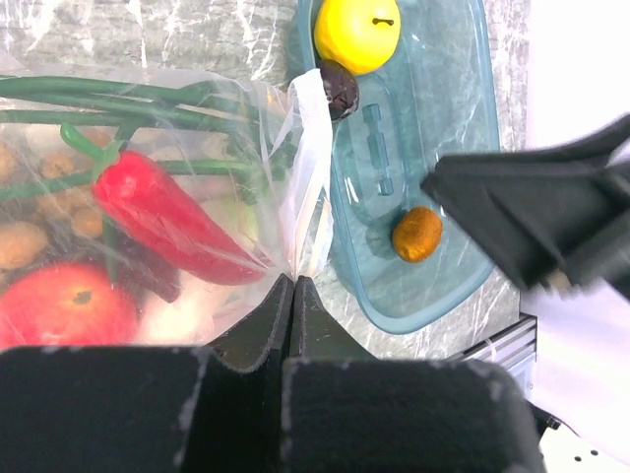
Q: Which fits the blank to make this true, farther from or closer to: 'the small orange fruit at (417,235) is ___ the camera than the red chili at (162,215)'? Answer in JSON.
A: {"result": "farther from"}
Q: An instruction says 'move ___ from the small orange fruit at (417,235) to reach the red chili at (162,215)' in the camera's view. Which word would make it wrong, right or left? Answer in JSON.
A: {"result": "right"}
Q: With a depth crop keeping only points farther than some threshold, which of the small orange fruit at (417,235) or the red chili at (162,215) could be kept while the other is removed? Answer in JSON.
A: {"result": "the small orange fruit"}
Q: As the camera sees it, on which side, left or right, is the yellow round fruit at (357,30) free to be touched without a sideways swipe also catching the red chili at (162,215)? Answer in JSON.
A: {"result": "right"}
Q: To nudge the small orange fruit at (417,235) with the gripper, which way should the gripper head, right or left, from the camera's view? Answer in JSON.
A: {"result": "right"}
